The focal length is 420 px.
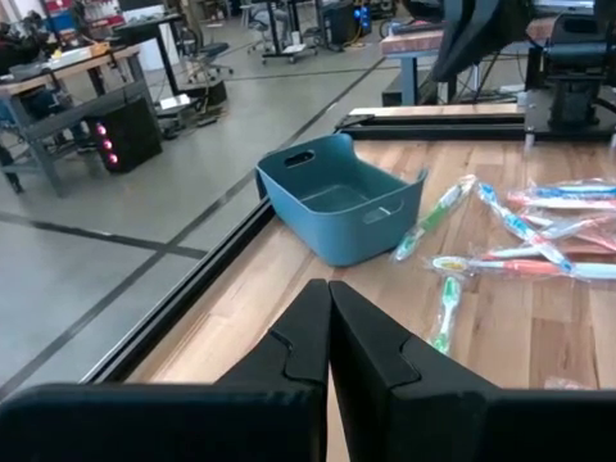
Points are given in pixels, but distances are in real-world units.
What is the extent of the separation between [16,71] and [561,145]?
3806 millimetres

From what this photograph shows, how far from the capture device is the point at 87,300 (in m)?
2.02

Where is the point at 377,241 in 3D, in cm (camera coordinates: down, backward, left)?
(1.2, -45.5, -7.5)

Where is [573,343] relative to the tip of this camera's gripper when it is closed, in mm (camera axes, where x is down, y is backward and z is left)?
(69, -226, -205)

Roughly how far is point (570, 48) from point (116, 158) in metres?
3.47

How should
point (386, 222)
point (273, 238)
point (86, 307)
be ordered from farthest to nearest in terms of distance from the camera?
1. point (86, 307)
2. point (273, 238)
3. point (386, 222)

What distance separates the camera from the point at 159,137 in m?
3.74

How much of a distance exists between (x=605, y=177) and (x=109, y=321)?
1.89 metres

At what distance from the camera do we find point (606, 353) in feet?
1.06

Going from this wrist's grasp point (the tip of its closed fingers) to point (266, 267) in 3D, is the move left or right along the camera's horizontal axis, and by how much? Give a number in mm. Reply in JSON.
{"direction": "left", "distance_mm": 55}

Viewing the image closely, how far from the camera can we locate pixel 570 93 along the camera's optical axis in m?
0.61

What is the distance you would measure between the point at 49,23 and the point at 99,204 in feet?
6.38

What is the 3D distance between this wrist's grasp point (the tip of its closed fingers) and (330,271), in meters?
0.36

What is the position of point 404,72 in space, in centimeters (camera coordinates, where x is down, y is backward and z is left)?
(-64.8, -172.0, -39.4)

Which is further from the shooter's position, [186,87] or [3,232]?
[186,87]

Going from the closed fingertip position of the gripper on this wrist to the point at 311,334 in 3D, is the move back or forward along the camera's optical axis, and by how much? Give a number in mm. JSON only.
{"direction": "back", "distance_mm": 36}

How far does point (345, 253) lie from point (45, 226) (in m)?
3.06

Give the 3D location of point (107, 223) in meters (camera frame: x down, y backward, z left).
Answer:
(-0.046, -2.734, 1.355)

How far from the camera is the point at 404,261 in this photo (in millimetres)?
460

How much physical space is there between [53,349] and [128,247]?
0.80 m

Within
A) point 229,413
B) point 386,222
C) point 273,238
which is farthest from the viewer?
point 273,238

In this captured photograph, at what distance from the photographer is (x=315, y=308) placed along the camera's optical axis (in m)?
0.09

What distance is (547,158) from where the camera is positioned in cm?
60.6

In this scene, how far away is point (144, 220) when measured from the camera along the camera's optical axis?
2.68 m

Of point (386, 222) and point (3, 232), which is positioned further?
point (3, 232)

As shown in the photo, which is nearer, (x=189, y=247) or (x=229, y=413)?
(x=229, y=413)

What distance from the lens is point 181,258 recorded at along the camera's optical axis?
2.21m
